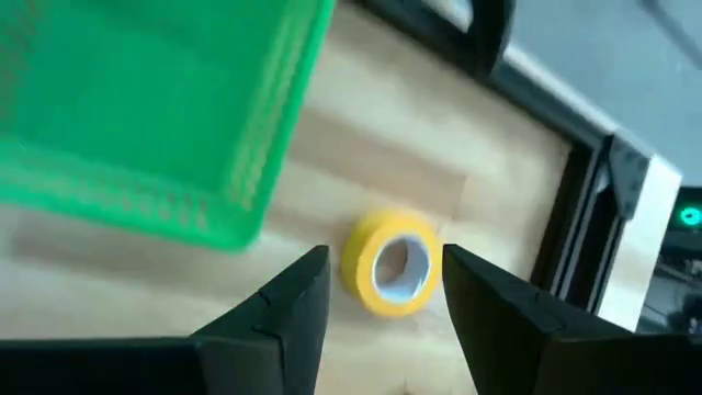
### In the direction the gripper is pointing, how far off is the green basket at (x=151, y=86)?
8.0 cm from the fingertips.

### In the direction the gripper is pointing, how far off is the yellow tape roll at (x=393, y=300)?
8.4 cm from the fingertips.

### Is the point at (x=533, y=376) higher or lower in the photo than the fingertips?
The point at (x=533, y=376) is lower in the photo.

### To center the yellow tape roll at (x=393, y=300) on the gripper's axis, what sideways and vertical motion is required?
Move 1.1 cm right and 7.8 cm down.

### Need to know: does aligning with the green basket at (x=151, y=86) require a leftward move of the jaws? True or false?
true

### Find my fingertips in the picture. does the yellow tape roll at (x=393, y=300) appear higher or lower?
In the picture, the yellow tape roll at (x=393, y=300) appears lower than the fingertips.

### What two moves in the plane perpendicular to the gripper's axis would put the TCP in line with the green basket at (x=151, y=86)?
It's 10.8 cm left and 4.6 cm up.

